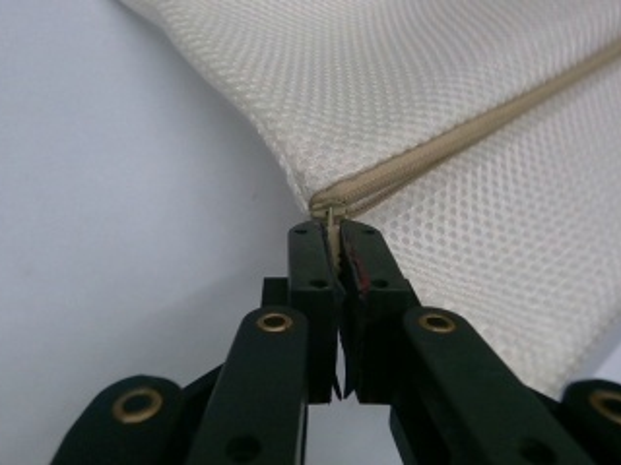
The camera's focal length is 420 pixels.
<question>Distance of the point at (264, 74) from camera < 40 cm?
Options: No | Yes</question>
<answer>Yes</answer>
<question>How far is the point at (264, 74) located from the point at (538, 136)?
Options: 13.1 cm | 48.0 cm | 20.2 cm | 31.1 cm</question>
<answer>13.1 cm</answer>
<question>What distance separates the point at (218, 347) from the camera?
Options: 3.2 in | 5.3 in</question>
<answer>5.3 in</answer>
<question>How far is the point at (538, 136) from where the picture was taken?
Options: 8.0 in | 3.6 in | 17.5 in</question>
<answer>8.0 in</answer>
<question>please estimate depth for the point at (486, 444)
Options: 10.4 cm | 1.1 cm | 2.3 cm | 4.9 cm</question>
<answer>4.9 cm</answer>
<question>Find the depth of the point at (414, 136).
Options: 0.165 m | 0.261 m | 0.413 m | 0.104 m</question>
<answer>0.165 m</answer>
